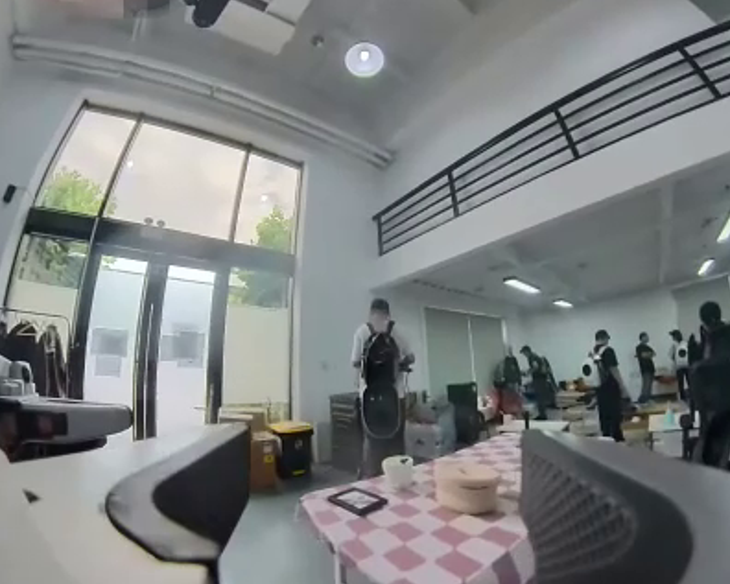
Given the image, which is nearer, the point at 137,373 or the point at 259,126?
the point at 137,373

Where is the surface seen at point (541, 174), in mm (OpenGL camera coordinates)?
(1794, 1225, -2429)

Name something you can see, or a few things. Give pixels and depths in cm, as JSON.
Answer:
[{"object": "backpack", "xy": [378, 369], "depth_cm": 248.1}, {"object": "box", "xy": [472, 483], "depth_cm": 58.6}]

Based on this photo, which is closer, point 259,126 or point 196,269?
point 196,269

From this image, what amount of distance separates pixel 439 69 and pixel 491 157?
2123mm

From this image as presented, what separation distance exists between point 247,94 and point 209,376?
12.395 ft

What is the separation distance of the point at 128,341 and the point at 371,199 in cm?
419.5

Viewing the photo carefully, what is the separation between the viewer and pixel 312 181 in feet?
13.87

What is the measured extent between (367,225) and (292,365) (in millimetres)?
2577

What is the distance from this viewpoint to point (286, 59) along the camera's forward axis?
367.0 centimetres

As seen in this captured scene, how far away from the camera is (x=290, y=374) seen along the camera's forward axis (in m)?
3.55

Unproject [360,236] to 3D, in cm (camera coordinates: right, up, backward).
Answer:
(-7.7, 90.8, -449.9)

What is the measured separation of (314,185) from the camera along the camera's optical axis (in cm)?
423.0

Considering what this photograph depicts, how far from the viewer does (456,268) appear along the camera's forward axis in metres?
4.16

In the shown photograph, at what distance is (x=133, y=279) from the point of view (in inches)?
107.64

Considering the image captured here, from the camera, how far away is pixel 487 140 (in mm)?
2984

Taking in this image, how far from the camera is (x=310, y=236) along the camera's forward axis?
3.97 metres

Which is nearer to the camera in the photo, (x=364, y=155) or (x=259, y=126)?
(x=259, y=126)
